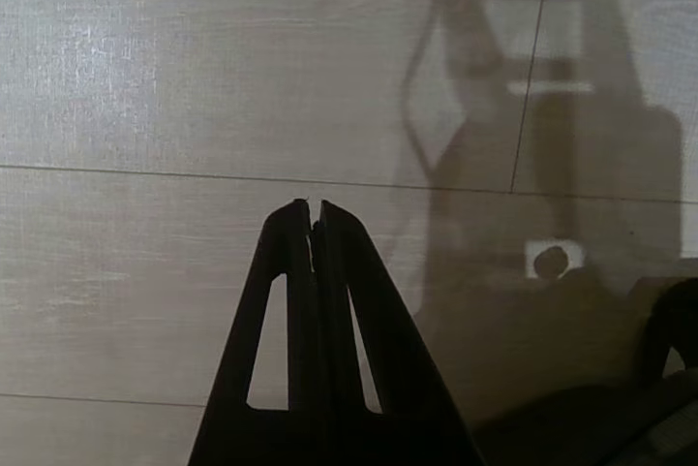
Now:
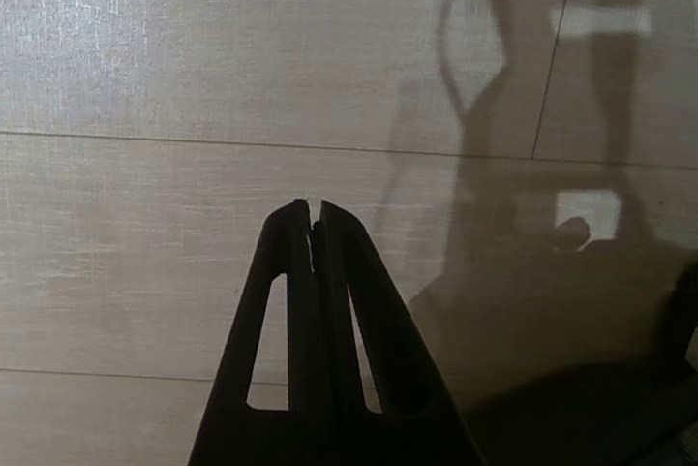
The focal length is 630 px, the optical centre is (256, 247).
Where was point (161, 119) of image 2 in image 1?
[167, 155]
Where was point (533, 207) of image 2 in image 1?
[513, 238]
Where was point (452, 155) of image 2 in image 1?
[436, 189]
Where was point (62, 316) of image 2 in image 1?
[69, 342]
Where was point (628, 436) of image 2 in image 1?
[603, 439]
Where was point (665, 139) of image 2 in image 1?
[632, 174]
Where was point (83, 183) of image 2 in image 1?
[94, 214]
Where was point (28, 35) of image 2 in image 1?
[48, 78]
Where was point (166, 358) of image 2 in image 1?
[167, 384]
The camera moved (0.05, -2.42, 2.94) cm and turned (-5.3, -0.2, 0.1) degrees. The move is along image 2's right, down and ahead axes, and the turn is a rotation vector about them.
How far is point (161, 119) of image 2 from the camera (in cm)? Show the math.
In image 1: (167, 155)
Lens distortion: small
Corrected for the turn = (167, 155) rotated by (5.3, 0.2, -0.1) degrees = (167, 95)
Shift in y = 95 - 119 = -24 px
Pixels from centre = 95 - 247 = -152 px
Depth = (focal length * move down - pixels from centre * move ahead) / shift = (630 * (-2.42) - (-152) * 2.94) / (-24) = (-1524.6 - (-446.88)) / (-24) = -1077.72 / (-24) = 44.9 cm
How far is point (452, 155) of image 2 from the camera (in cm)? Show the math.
In image 1: (436, 189)
Lens distortion: small
Corrected for the turn = (436, 189) rotated by (5.3, 0.2, -0.1) degrees = (441, 129)
Shift in y = 129 - 155 = -26 px
Pixels from centre = 129 - 247 = -118 px
Depth = (focal length * move down - pixels from centre * move ahead) / shift = (630 * (-2.42) - (-118) * 2.94) / (-26) = (-1524.6 - (-346.92)) / (-26) = -1177.68 / (-26) = 45.3 cm
